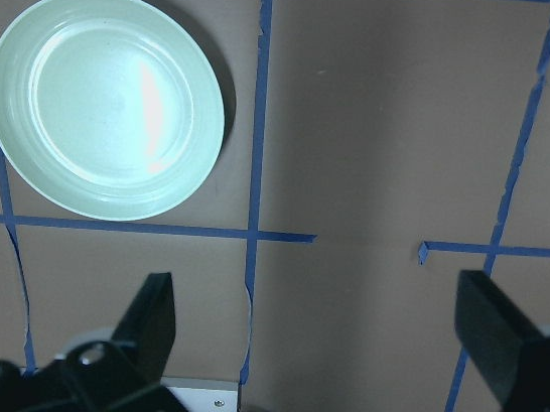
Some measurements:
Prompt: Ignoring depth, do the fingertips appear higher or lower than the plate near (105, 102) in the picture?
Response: Lower.

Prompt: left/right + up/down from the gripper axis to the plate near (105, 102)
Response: 169mm to the left; 43mm up.

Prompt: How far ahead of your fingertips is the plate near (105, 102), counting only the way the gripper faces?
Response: Around 261mm.

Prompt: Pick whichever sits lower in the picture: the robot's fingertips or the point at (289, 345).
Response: The point at (289, 345).

